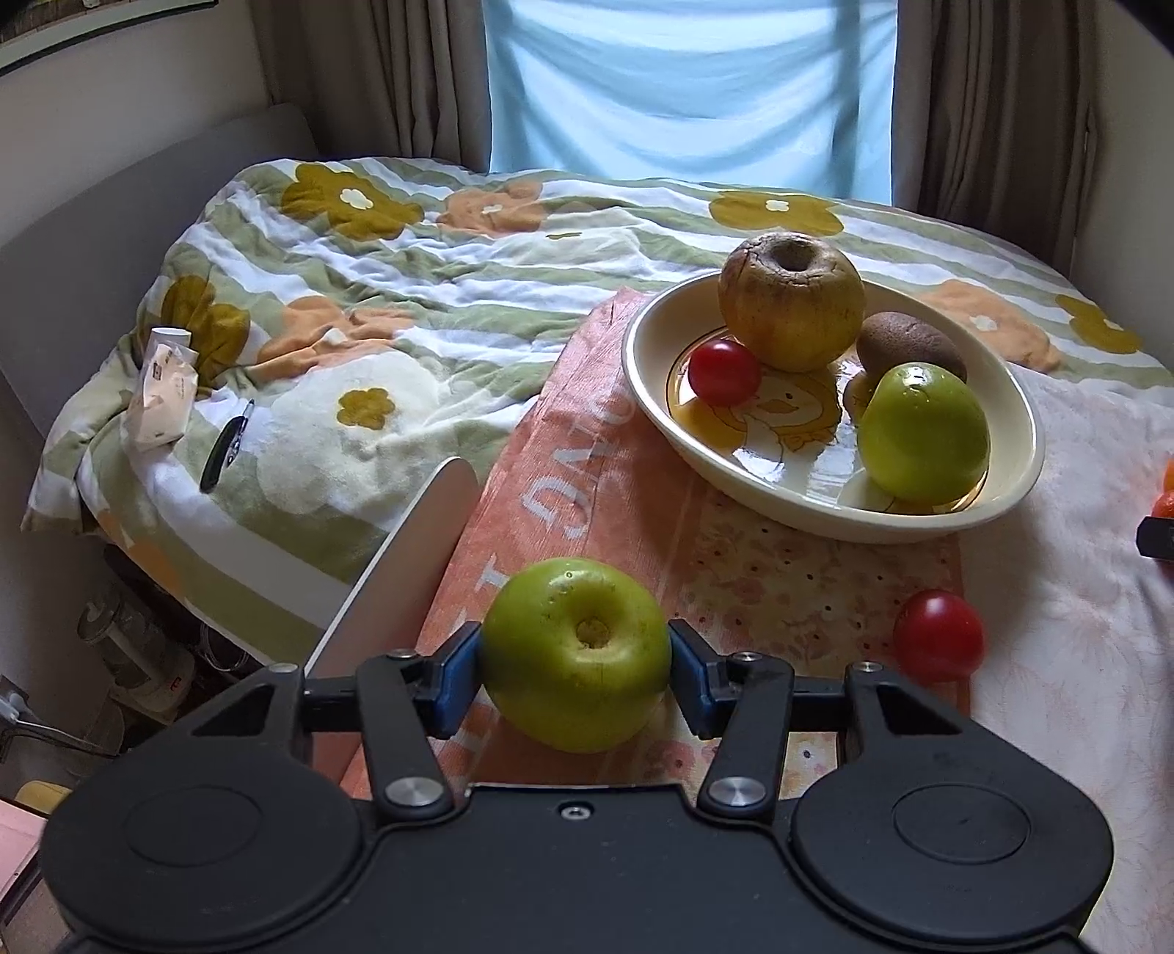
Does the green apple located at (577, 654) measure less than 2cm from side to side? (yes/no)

no

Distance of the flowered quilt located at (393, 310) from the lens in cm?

78.7

